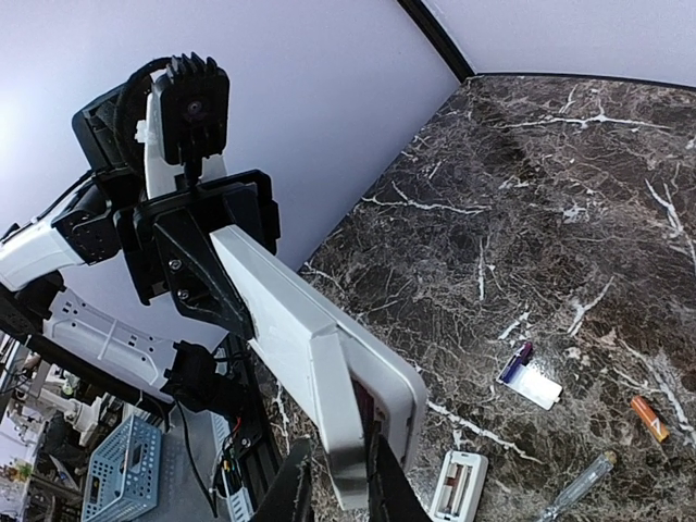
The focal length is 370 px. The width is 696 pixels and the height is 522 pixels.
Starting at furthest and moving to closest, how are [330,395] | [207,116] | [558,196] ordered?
[558,196], [207,116], [330,395]

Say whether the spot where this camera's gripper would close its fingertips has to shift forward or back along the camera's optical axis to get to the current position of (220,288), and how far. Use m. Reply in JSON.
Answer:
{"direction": "forward", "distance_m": 0.070}

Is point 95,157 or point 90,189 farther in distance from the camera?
point 90,189

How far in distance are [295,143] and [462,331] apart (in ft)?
1.479

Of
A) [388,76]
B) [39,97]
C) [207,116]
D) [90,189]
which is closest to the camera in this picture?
[207,116]

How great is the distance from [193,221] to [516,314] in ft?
1.005

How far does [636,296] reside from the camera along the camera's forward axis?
0.254 meters

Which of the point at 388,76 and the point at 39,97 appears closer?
the point at 39,97

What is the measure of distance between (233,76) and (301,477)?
2.096ft

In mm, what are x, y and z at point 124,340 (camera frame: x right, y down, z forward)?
(-290, 108, 444)

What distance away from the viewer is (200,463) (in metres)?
0.554

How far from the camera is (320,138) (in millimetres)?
664

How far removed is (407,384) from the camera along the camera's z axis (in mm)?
93

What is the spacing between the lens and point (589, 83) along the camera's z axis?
0.419 metres

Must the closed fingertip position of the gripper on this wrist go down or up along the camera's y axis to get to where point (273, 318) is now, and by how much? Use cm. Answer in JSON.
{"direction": "up", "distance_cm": 3.1}

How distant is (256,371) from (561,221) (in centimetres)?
51.1

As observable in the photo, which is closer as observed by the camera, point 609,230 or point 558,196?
point 609,230

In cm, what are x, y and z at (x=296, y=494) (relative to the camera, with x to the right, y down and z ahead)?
(-0.8, 4.7, 6.5)

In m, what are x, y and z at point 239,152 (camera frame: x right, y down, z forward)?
(-0.172, -0.192, 0.622)

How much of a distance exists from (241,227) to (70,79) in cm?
55.6

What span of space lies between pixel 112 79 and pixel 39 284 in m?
0.351

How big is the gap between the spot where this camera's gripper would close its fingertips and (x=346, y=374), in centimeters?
2.3

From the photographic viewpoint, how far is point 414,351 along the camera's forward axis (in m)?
0.406

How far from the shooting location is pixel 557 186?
38.2 centimetres

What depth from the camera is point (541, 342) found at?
11.96 inches

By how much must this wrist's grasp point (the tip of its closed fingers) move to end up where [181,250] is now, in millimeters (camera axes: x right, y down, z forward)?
(-78, -57, 80)

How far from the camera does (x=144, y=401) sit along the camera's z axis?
28.11 inches
